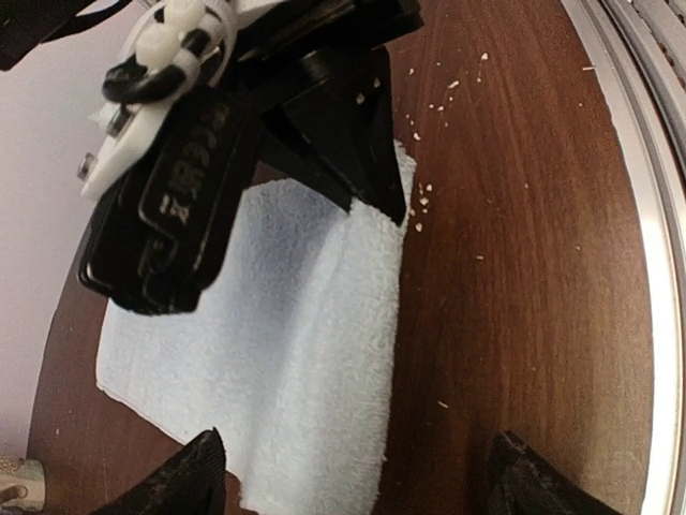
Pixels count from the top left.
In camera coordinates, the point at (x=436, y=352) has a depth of 0.145 m.
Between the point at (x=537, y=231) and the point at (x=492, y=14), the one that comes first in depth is the point at (x=537, y=231).
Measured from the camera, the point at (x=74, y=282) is 0.438 m away.
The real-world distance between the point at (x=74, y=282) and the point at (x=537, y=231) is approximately 0.584 m.
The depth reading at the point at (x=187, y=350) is 0.216 m.
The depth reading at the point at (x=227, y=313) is 0.207 m.
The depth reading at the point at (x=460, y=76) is 0.202 m.
